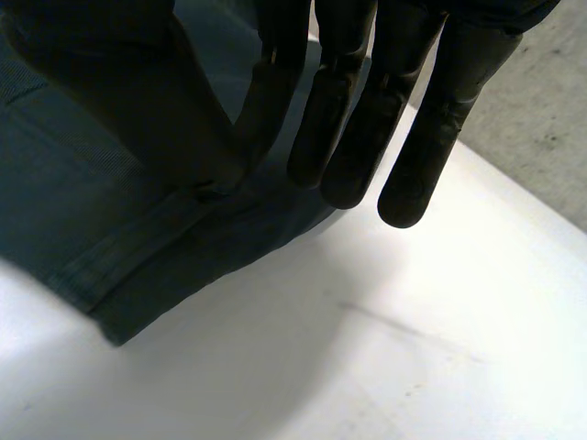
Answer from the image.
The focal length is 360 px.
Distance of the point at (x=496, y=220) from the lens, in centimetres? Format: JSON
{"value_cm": 34.8}
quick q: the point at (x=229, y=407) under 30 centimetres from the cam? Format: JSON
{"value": true}
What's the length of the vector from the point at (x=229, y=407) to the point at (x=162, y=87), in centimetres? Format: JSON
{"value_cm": 8.9}
